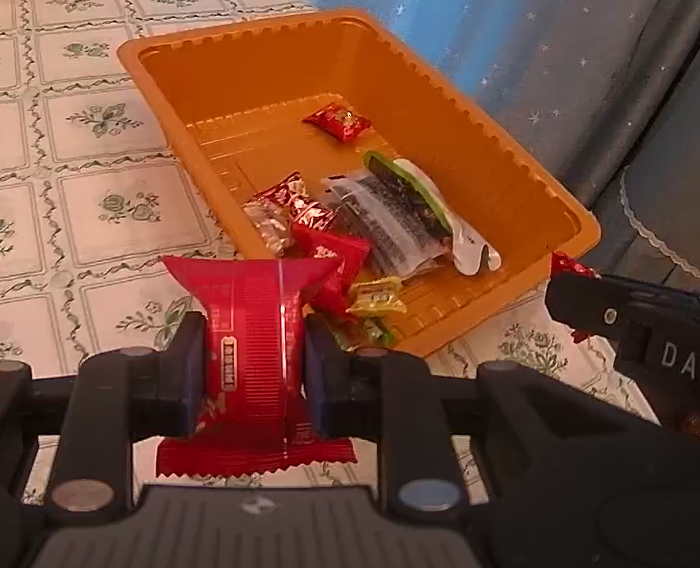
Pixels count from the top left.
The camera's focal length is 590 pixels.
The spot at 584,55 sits 107.2 cm from the camera.
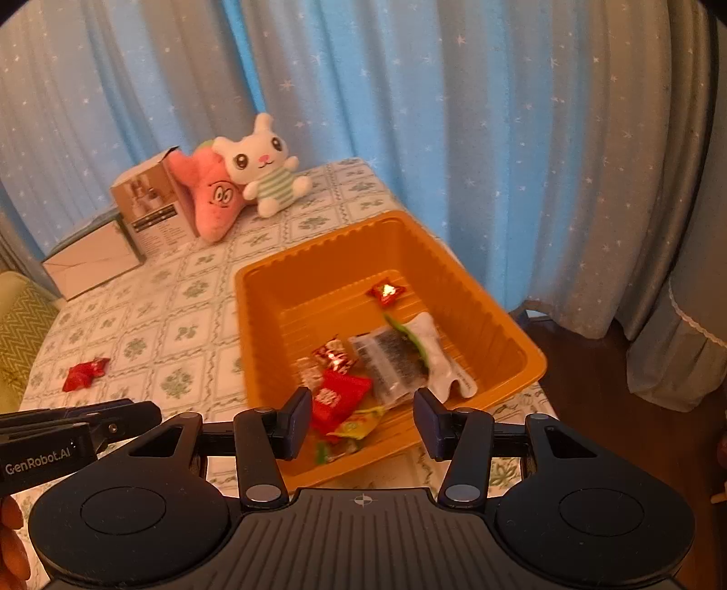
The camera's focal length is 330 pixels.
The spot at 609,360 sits 104.2 cm from the camera.
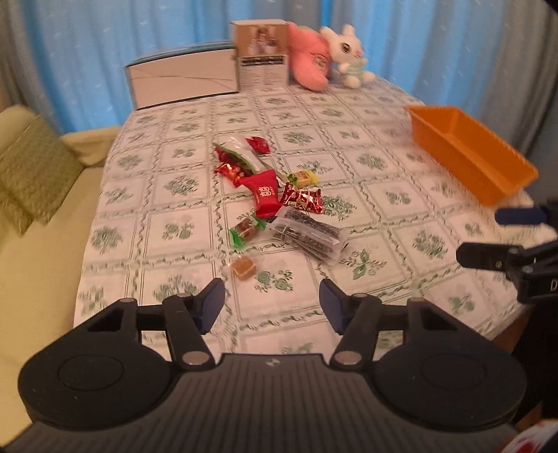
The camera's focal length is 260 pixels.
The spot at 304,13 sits 63.9 cm from the camera.
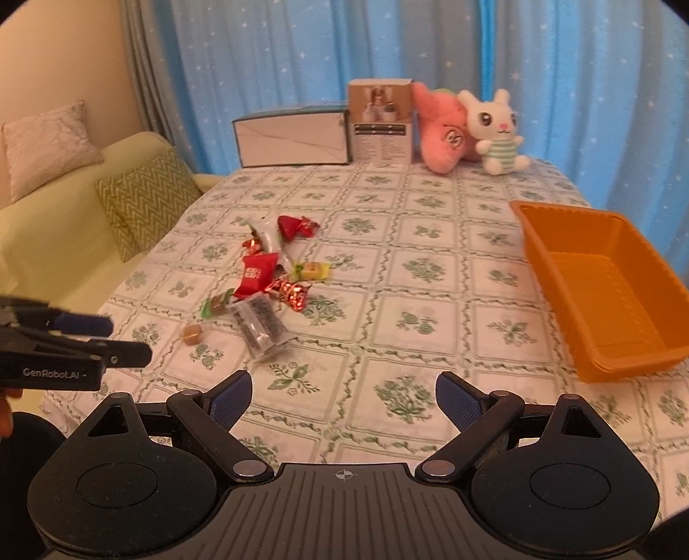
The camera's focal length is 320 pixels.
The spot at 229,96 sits 107.9 cm from the camera.
